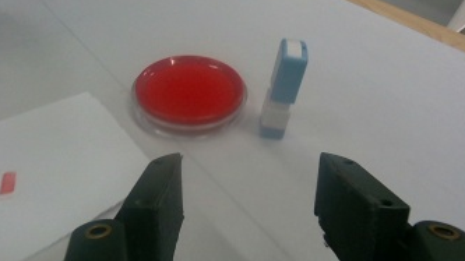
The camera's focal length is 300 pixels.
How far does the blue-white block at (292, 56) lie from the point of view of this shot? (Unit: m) 0.161 m
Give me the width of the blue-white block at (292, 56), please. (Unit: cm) 1.6 cm
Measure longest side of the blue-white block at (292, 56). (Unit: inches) 1.4 in
